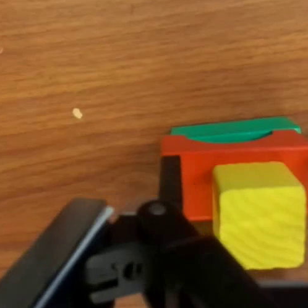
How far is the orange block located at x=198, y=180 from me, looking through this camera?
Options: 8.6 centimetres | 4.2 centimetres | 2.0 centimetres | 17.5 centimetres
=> 17.5 centimetres
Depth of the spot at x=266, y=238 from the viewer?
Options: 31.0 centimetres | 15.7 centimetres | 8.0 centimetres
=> 15.7 centimetres
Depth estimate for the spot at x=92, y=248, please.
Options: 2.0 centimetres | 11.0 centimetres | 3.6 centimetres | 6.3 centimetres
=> 11.0 centimetres
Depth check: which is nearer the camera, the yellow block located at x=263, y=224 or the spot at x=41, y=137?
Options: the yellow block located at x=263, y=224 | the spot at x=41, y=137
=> the yellow block located at x=263, y=224
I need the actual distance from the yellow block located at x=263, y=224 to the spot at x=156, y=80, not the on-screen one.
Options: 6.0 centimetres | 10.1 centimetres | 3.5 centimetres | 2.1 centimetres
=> 10.1 centimetres
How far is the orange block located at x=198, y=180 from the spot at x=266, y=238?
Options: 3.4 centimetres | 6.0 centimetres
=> 3.4 centimetres
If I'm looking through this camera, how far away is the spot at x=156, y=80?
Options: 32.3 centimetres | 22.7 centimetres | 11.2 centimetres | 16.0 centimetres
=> 22.7 centimetres
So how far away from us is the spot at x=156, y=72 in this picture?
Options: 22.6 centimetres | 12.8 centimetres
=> 22.6 centimetres
